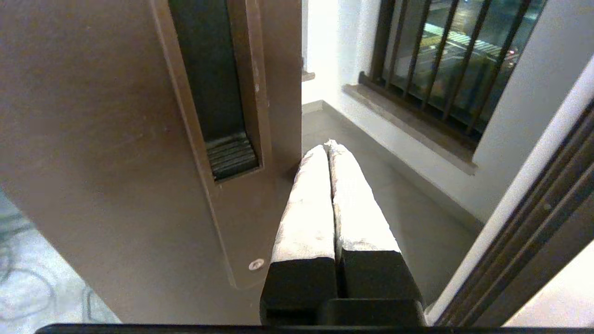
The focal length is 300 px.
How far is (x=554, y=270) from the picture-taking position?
2.074 ft

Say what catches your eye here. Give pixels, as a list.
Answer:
- small screw (255, 265)
